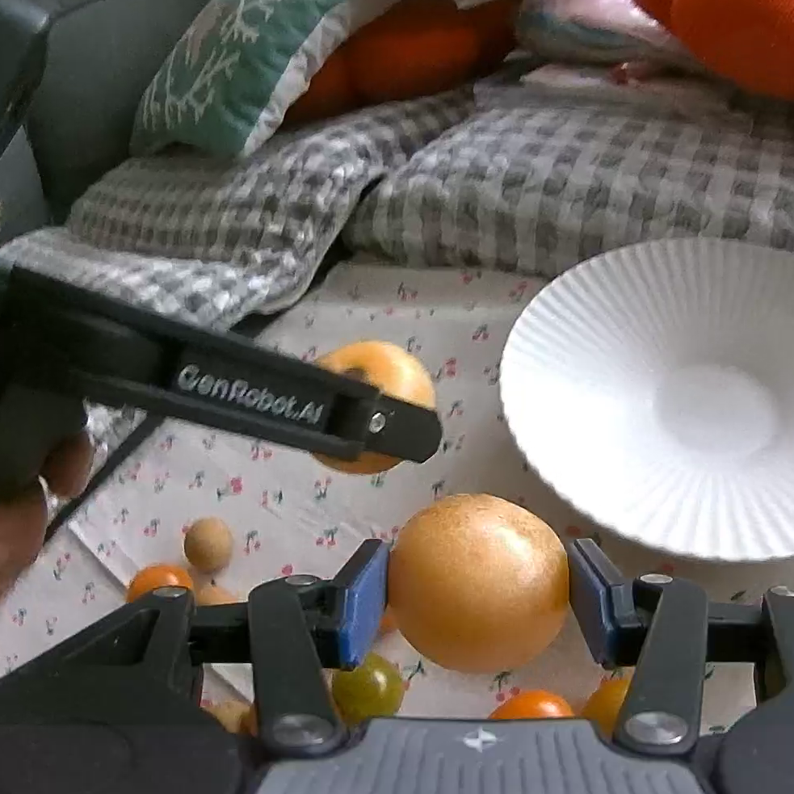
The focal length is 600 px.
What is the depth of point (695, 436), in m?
0.281
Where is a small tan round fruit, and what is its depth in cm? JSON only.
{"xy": [210, 542], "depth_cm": 27.4}
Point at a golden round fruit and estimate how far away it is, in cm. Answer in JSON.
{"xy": [475, 567], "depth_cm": 12.7}
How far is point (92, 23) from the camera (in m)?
0.602
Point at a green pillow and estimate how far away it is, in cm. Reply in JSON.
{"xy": [250, 53], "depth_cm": 44.1}
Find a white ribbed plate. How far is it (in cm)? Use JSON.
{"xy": [708, 396], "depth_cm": 29.7}
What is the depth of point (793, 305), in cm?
30.0
